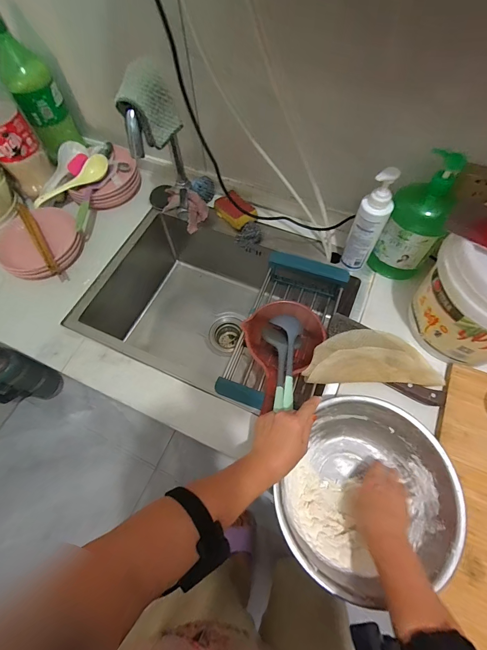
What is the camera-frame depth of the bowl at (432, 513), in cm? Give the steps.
Edges: (370, 396), (370, 610)
Physical size parallel to the image plane ≈ 33.4 cm
Apparent size = 610 - 396 = 214 px
Focal length ≈ 310 px
Depth = focal length · physical size / apparent size = 310 · 33.4 / 214 = 48.4 cm
